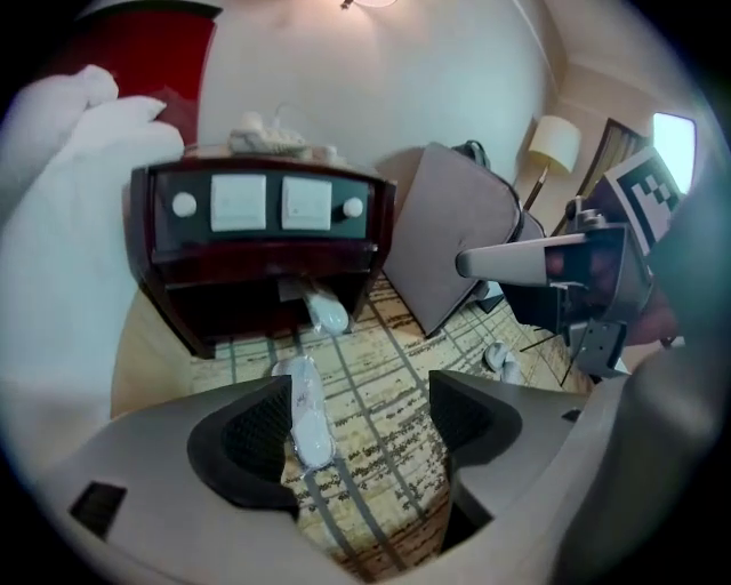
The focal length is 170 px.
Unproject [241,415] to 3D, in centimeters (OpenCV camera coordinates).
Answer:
(-4.1, 4.4, 4.4)

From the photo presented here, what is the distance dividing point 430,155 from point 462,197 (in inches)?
10.80

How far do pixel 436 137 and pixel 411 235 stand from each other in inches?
23.48

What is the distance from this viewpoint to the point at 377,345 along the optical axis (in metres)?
0.623

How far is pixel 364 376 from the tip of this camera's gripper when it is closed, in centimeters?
47.5

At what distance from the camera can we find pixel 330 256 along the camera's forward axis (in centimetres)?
35.3

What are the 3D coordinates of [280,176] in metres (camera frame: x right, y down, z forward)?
(-0.137, -0.189, 0.248)

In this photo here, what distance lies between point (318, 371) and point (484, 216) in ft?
2.281

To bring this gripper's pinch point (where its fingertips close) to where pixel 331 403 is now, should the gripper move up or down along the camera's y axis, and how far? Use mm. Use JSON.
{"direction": "down", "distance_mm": 276}

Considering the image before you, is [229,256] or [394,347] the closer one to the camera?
[229,256]

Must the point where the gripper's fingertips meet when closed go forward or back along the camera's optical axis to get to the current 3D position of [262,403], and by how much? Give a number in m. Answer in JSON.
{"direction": "back", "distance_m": 0.054}

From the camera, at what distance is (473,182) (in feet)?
1.508

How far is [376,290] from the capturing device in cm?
85.6

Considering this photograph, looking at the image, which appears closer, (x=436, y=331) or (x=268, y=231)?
(x=268, y=231)

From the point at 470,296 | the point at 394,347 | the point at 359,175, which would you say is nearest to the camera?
the point at 359,175

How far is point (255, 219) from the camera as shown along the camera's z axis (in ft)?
0.821

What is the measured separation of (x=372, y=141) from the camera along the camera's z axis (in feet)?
2.080

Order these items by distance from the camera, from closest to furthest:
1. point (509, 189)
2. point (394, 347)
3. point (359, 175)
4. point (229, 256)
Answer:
point (229, 256) → point (359, 175) → point (509, 189) → point (394, 347)

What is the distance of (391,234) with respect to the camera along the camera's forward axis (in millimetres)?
390

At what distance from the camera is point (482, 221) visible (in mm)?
457

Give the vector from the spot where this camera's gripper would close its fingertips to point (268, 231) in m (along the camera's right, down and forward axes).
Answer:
(-0.167, -0.151, 0.161)

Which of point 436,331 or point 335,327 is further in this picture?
point 436,331

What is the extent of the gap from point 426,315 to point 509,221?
47.1 cm

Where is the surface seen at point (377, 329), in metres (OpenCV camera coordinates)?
(0.065, 0.168, 0.681)

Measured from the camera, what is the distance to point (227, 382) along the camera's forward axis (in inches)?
14.95

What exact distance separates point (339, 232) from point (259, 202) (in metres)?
0.157

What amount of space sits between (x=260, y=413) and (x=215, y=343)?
1.917ft
